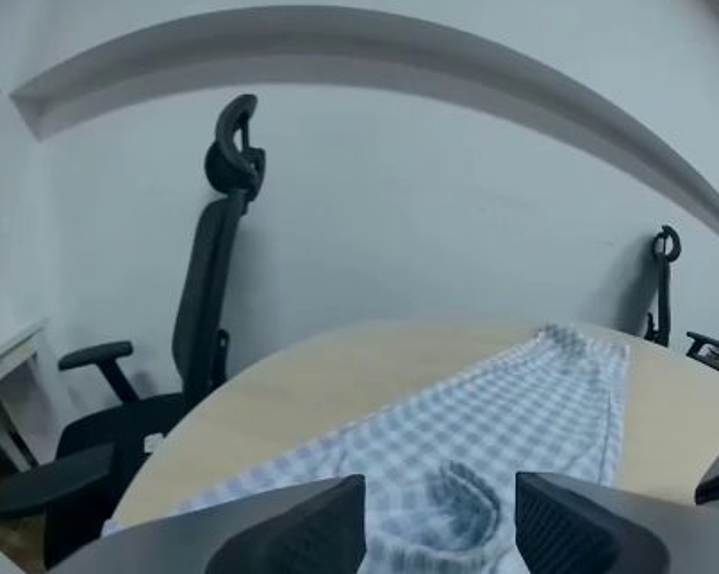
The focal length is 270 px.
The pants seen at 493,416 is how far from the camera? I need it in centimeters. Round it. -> 24 centimetres
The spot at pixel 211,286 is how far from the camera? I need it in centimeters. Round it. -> 41 centimetres
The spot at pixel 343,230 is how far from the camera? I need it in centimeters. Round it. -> 83 centimetres
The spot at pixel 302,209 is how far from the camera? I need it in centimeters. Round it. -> 81 centimetres
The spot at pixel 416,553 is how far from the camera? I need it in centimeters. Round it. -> 12 centimetres
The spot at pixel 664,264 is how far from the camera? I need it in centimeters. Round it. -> 77 centimetres
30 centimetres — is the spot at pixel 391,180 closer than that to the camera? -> no
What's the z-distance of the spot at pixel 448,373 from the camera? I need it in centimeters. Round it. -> 34 centimetres
